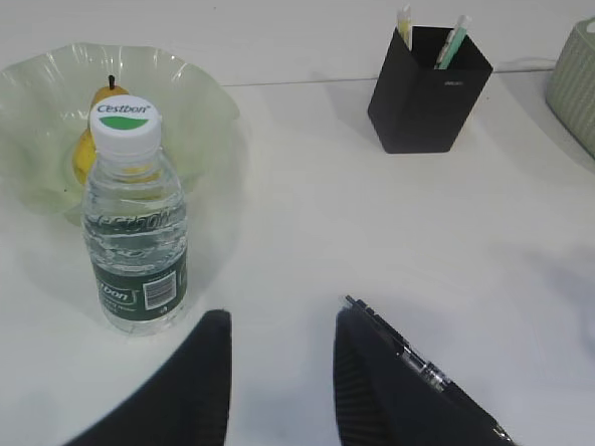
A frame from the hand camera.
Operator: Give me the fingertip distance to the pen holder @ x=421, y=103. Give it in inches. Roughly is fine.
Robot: 16 in.
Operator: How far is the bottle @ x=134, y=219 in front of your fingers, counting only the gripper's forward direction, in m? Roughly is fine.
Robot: 0.14 m.
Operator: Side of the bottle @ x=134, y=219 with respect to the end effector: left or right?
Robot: Left.
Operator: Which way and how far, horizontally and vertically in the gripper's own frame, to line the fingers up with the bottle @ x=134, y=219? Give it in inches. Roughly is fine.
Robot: 3 in left and 1 in down.
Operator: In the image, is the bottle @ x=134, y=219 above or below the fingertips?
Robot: Above.
